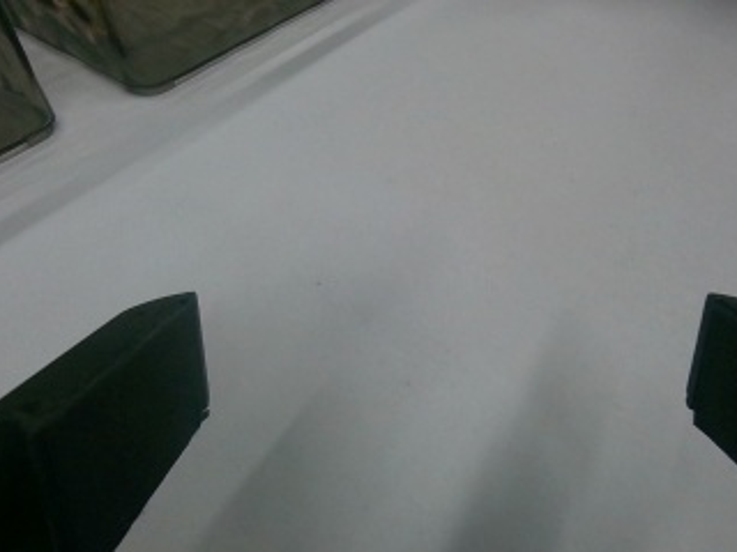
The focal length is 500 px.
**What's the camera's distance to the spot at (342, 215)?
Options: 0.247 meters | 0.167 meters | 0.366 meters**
0.167 meters

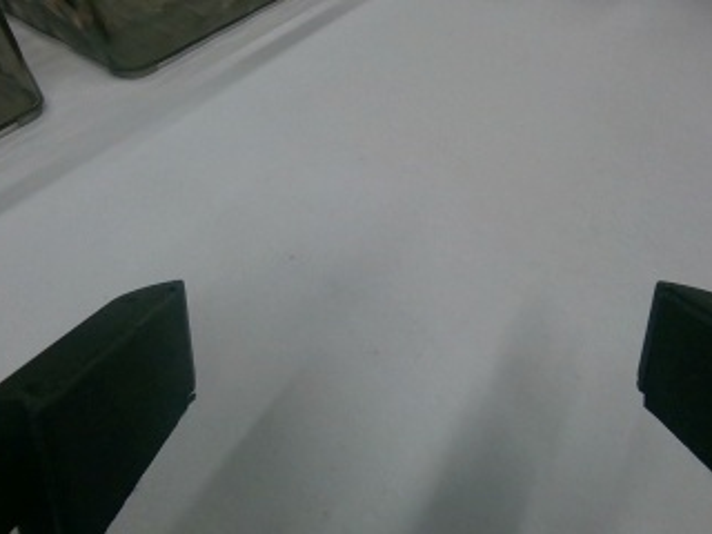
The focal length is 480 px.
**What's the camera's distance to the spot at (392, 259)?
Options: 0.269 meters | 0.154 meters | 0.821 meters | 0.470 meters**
0.154 meters

